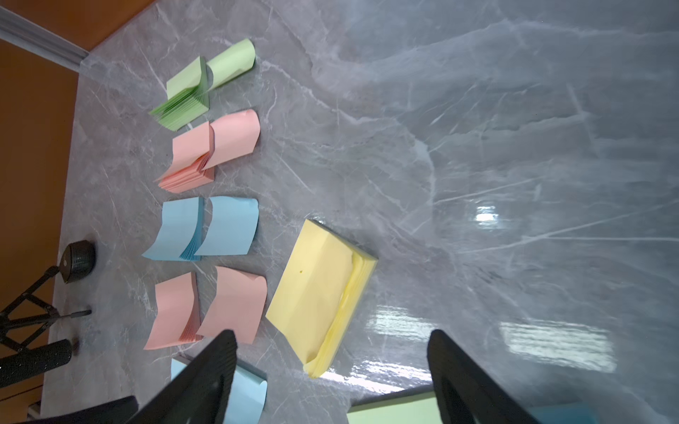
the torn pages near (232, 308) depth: 10 inches.
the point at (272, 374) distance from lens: 10 inches.
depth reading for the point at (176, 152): 13 inches.
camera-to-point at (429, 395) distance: 7 inches.
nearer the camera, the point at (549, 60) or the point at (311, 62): The point at (549, 60).
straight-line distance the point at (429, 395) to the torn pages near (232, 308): 8 inches.
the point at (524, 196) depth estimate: 7 inches.
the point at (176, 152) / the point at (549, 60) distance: 16 inches.
